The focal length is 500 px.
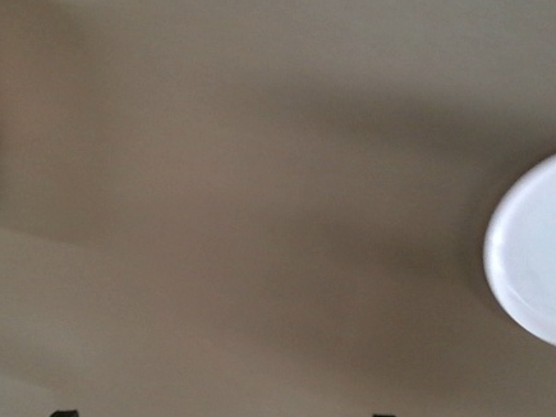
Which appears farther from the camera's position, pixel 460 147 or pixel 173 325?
pixel 173 325

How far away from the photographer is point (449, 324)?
47.0 centimetres

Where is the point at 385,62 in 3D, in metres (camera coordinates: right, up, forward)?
(0.087, 0.119, 0.416)

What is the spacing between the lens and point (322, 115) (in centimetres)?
44.3

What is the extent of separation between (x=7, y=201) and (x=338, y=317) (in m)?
0.408

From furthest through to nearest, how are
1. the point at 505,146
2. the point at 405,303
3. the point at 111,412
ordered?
1. the point at 111,412
2. the point at 405,303
3. the point at 505,146

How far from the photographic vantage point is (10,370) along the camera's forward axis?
0.674 m

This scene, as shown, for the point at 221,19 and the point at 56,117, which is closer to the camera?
the point at 221,19

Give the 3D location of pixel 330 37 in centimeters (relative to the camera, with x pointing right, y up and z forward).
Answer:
(4.3, 14.0, 42.2)

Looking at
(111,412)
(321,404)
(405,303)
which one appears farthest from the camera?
(111,412)

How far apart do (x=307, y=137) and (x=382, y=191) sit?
8.3cm

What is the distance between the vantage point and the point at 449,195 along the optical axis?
43.4 cm

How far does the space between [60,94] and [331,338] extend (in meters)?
0.377

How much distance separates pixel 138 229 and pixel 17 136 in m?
0.170

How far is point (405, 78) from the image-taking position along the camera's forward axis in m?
0.415

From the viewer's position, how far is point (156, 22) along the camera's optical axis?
0.459 m

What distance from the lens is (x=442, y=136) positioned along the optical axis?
42.1cm

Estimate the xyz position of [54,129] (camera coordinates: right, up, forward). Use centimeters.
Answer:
(-23.9, 8.4, 52.6)

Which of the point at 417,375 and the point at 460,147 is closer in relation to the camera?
the point at 460,147

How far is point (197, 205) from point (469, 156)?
0.852ft

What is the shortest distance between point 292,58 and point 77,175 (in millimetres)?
268

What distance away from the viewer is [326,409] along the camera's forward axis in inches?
21.30

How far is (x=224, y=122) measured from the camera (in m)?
0.470
